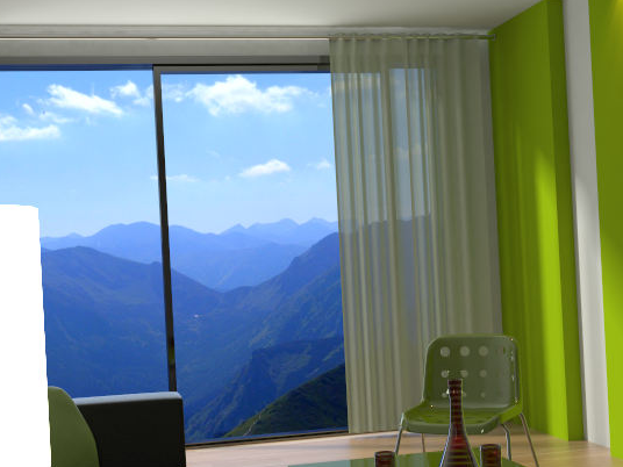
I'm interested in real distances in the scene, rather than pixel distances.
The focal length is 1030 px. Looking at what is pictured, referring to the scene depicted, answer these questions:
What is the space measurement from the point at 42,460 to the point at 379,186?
5.28m

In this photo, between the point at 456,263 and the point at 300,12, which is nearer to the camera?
the point at 300,12

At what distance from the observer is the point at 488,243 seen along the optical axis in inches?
274

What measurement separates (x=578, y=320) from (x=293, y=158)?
7090mm

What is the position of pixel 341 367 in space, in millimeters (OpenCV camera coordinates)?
(367, 1662, 12706)

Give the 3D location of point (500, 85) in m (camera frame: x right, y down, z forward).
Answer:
(1.25, -0.98, 6.85)

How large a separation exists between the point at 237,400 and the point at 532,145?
7.21m

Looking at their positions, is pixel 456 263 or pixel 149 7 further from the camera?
pixel 456 263

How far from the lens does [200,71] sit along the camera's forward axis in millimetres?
6610

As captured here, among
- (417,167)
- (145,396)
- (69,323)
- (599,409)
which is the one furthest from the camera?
(69,323)

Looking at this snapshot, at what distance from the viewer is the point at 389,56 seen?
22.0ft

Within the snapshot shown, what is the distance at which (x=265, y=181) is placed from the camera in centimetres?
1282

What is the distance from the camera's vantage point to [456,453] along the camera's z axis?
3206mm

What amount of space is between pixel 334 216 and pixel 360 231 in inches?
241

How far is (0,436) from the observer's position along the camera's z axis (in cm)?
143

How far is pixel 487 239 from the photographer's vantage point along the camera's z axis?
6.80 m

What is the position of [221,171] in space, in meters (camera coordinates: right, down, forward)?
(-1.11, -0.77, 12.79)

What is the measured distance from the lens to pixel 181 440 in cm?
414

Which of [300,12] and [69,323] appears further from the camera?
[69,323]

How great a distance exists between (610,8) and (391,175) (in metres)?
1.82

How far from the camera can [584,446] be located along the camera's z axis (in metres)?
5.88

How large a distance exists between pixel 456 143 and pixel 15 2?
2888 mm

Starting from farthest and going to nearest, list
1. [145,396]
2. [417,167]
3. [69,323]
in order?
[69,323] → [417,167] → [145,396]
